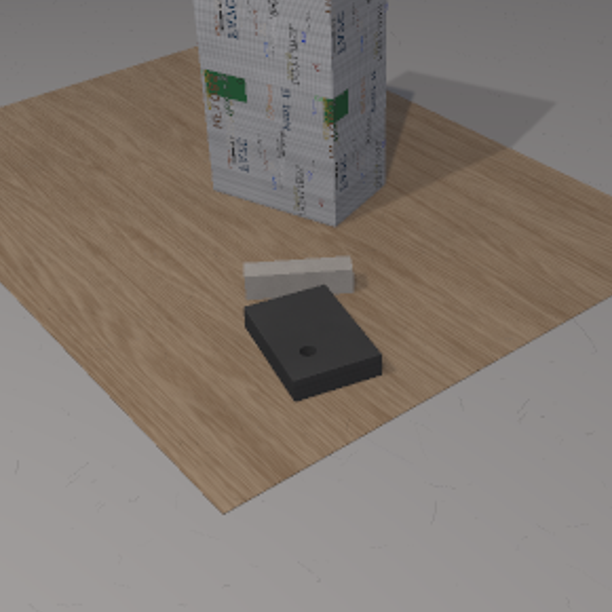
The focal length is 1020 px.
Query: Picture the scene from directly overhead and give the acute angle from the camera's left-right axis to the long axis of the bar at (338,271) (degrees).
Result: 4 deg
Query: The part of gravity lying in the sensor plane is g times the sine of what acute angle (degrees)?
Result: 54 deg
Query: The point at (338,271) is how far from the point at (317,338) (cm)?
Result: 7 cm
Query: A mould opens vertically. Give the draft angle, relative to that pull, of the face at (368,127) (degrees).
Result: 0 deg
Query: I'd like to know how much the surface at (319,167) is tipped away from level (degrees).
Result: 90 deg
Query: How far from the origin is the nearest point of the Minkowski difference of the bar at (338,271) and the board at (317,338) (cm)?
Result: 1 cm
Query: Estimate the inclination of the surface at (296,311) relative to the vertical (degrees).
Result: 90 deg
